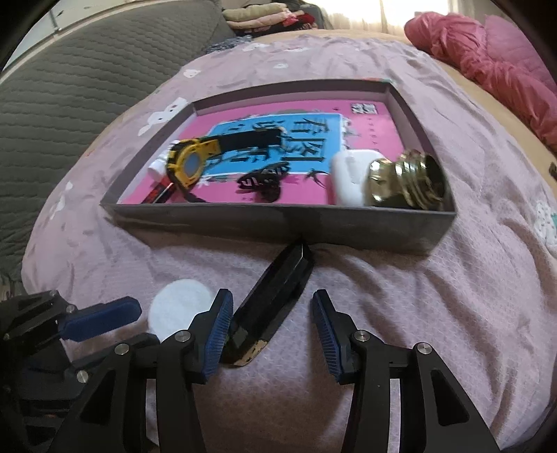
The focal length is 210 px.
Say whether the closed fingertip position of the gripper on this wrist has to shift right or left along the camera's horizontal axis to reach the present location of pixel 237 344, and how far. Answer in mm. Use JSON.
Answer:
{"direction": "left", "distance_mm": 21}

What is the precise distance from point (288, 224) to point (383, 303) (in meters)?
0.072

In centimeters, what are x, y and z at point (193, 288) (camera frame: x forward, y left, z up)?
(12.9, 5.3, -3.2)

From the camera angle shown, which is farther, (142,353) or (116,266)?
(116,266)

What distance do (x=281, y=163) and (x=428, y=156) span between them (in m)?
0.104

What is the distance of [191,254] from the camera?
158 millimetres

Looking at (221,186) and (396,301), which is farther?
(221,186)

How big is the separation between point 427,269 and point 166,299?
6.62 inches

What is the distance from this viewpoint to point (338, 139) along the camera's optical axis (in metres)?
0.180

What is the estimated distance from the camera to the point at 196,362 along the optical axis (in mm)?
64

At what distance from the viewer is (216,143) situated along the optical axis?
18.0 cm

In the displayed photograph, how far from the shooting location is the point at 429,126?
16.9cm

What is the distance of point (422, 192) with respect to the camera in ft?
0.277

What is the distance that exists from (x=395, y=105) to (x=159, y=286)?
0.298m

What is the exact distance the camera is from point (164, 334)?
10.9cm

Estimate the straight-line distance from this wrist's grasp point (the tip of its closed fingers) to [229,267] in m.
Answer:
0.040

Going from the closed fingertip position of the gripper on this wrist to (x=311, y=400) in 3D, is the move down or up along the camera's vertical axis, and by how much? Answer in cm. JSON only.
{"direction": "down", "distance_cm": 4.9}

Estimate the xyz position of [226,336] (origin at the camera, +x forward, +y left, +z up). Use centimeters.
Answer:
(10.2, 2.5, -5.1)

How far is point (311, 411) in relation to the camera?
0.084 meters

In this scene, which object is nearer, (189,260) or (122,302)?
(122,302)

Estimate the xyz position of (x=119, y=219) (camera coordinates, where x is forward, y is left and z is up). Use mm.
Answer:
(184, 165, 21)

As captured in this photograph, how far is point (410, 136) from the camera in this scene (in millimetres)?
149

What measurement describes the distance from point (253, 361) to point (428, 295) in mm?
110

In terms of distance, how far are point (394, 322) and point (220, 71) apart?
26.55 inches

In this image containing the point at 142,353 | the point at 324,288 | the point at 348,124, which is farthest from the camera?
the point at 348,124

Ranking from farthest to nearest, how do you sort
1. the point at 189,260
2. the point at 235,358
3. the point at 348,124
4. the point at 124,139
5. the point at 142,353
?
the point at 124,139 → the point at 348,124 → the point at 189,260 → the point at 235,358 → the point at 142,353

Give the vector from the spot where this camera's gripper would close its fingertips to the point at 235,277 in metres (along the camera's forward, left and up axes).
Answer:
(0.011, 0.027, 0.011)
